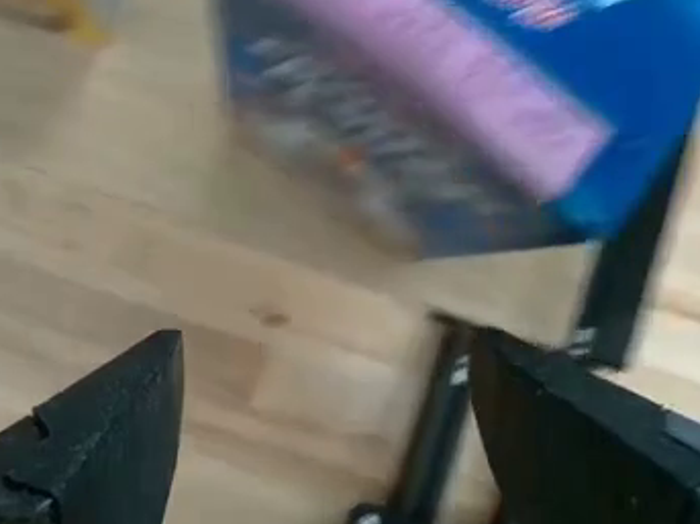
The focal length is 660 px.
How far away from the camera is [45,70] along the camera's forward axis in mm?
203

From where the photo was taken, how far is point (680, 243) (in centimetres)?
39.2

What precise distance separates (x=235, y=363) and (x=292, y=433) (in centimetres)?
4.8

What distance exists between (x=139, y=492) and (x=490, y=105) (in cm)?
7.1

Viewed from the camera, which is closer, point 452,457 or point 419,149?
point 419,149

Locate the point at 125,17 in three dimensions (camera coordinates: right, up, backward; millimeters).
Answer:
(-74, 80, -207)

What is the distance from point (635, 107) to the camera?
0.097 metres

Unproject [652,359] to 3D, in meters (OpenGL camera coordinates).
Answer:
(0.165, -0.054, -0.388)

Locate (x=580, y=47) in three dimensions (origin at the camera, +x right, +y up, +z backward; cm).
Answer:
(3.2, 3.0, -9.6)

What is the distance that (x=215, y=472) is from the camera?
1.155 feet

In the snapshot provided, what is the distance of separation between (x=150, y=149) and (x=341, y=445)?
0.705 feet

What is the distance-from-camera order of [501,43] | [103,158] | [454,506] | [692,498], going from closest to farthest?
1. [692,498]
2. [501,43]
3. [103,158]
4. [454,506]

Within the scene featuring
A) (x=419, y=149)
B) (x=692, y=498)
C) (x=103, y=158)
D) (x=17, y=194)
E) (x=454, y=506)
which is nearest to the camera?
(x=692, y=498)

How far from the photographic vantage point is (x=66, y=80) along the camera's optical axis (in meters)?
0.204

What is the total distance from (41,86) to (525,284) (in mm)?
170

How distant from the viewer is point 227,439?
35.4cm

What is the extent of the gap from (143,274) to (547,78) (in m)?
0.291

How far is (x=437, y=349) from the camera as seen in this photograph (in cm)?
37.3

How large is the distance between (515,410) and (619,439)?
0.022 metres

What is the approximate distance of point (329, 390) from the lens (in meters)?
0.363

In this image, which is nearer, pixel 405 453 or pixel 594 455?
pixel 594 455

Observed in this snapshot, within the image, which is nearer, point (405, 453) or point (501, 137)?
point (501, 137)

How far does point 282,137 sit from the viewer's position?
0.572 ft
